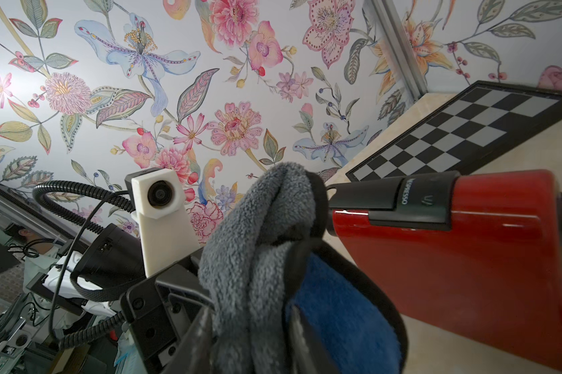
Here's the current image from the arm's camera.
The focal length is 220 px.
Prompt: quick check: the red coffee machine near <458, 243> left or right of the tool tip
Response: Right.

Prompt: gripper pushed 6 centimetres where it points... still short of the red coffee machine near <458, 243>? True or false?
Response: True

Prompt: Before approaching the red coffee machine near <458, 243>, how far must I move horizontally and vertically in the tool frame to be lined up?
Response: Right by 18.3 centimetres / down by 3.8 centimetres.

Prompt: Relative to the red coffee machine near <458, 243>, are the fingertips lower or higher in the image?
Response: Lower.

